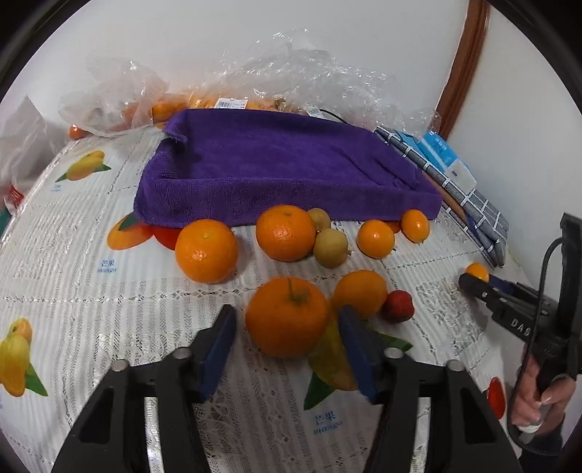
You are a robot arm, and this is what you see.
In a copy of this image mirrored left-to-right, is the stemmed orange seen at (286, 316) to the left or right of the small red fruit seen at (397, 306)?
Right.

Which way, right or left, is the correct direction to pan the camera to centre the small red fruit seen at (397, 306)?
Right.

